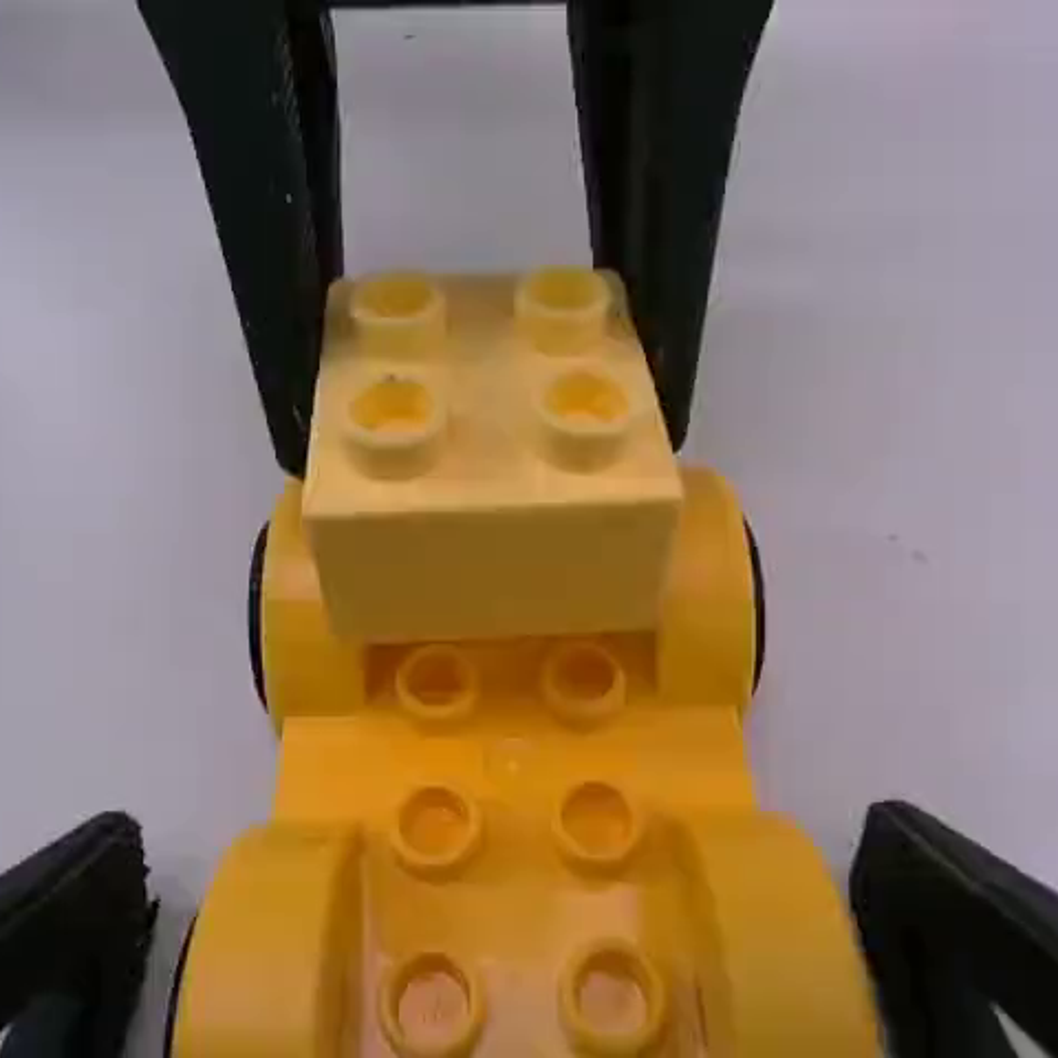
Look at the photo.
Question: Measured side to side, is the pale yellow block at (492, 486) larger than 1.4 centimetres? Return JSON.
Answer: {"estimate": true}

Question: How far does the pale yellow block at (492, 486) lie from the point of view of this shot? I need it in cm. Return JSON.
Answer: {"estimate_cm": 7.4}

